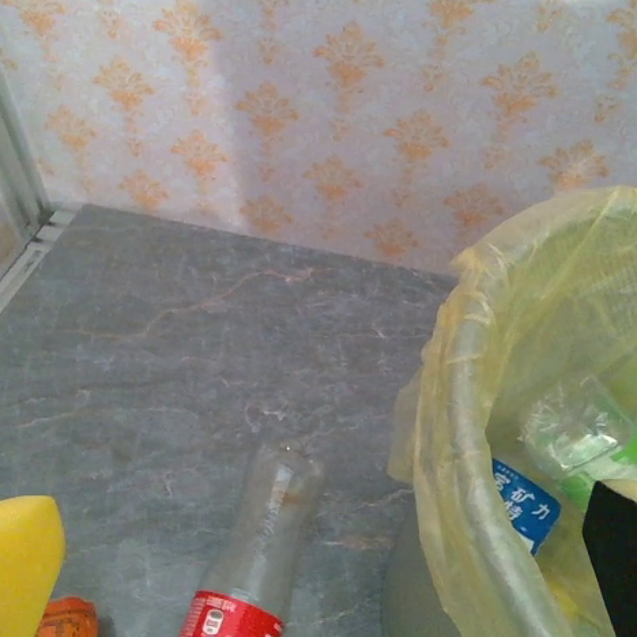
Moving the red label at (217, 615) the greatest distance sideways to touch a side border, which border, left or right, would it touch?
Right.
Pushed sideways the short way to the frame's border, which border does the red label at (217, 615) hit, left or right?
Left.
